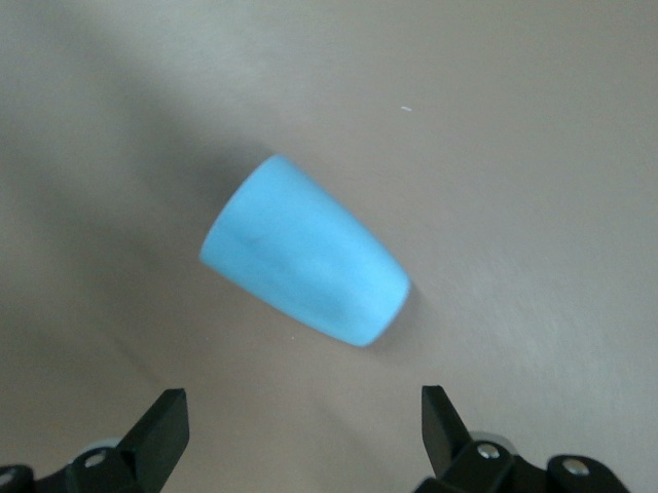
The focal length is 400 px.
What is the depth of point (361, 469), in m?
0.271
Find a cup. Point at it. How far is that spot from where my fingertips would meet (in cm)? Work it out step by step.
Where the fingertips would meet: pixel (305, 392), depth ≈ 16.4 cm
Cup: pixel (282, 238), depth ≈ 19.9 cm
Ahead = object depth - fingertip depth = 19.9 - 16.4 = 3.5 cm
Right of the fingertips ≈ -1.4 cm
Down from the fingertips ≈ -6.4 cm
Distance = sqrt(ahead^2 + right^2 + down^2) = sqrt(3.5^2 + (-1.4)^2 + (-6.4)^2) = 7.4 cm
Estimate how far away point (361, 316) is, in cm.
22.4
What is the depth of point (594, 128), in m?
0.245
